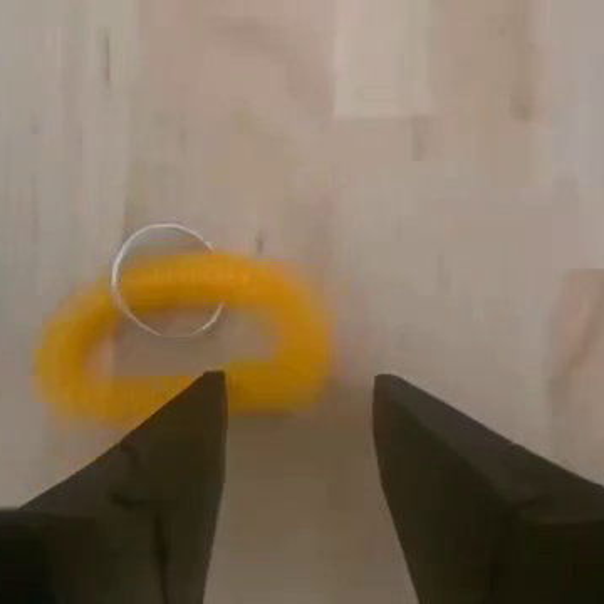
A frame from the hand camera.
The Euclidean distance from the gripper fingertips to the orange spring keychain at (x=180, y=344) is 3 cm.
